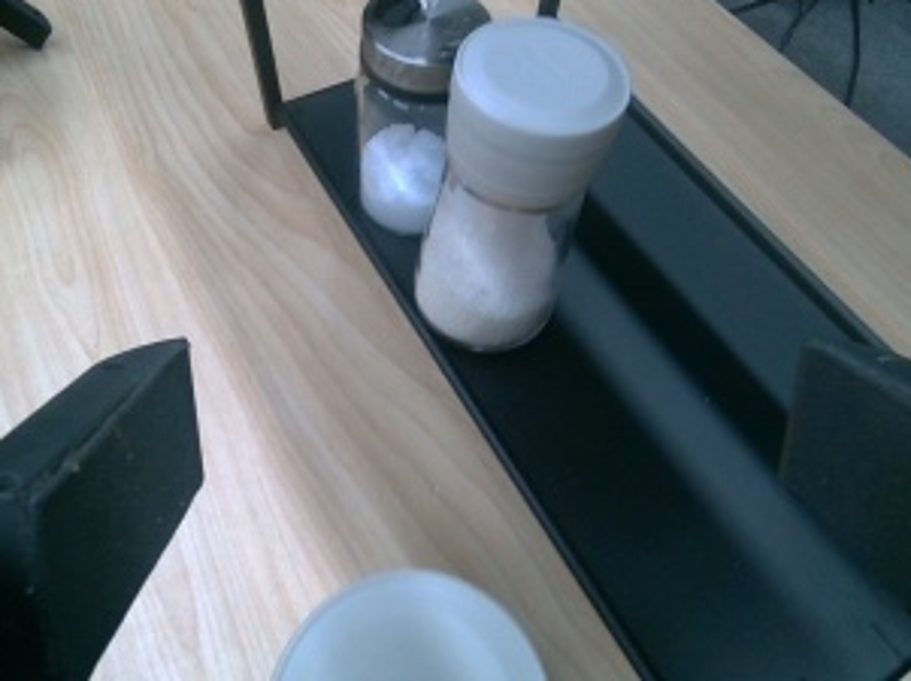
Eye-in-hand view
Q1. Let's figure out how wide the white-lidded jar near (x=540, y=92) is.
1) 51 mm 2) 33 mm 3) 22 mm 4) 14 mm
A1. 1)

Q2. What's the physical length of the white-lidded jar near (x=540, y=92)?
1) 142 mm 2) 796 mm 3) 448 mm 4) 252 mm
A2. 1)

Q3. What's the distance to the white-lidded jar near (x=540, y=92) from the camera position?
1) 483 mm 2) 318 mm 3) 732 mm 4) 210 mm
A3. 4)

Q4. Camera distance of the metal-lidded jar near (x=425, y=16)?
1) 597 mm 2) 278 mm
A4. 2)

